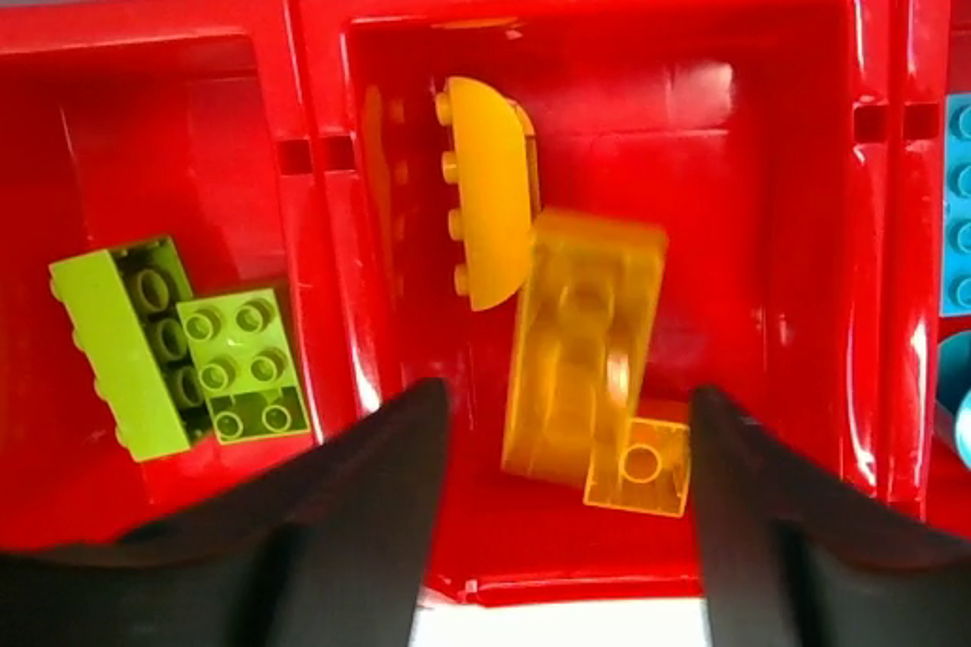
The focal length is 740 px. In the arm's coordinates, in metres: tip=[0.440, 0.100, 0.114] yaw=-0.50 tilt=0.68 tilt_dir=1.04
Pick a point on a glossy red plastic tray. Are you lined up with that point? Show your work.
Glossy red plastic tray: pixel (151, 112)
Where the gripper would land, going straight down: (566, 331)
Error right in the image ≈ -0.128 m
Error up in the image ≈ 0.062 m
Image right, in the arm's axes = (cos(yaw), sin(yaw)) = (cos(-0.50), sin(-0.50)) = (0.878, -0.479)
Image up, in the arm's axes = (-sin(yaw), cos(yaw)) = (0.479, 0.878)
Move = error right × image right + error up × image up = -0.128 × (0.878, -0.479) + 0.062 × (0.479, 0.878) = (-0.083, 0.116) m
New position = tip + move = (0.440, 0.100) + (-0.083, 0.116) = (0.357, 0.216) m
Distance to move = √((-0.083)² + 0.116²) = 0.143 m
Lined up (within 0.02 m)? 0.143 ≥ 0.02, so no
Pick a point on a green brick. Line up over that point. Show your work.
Green brick: pixel (117, 293)
Where the gripper would land, going straight down: (566, 331)
Error right in the image ≈ -0.128 m
Error up in the image ≈ 0.011 m
Image right, in the arm's axes = (cos(yaw), sin(yaw)) = (cos(-0.50), sin(-0.50)) = (0.878, -0.479)
Image up, in the arm's axes = (-sin(yaw), cos(yaw)) = (0.479, 0.878)
Move = error right × image right + error up × image up = -0.128 × (0.878, -0.479) + 0.011 × (0.479, 0.878) = (-0.107, 0.071) m
New position = tip + move = (0.440, 0.100) + (-0.107, 0.071) = (0.333, 0.171) m
Distance to move = √((-0.107)² + 0.071²) = 0.128 m
Already lined up (within 0.02 m)? 0.128 ≥ 0.02, so no
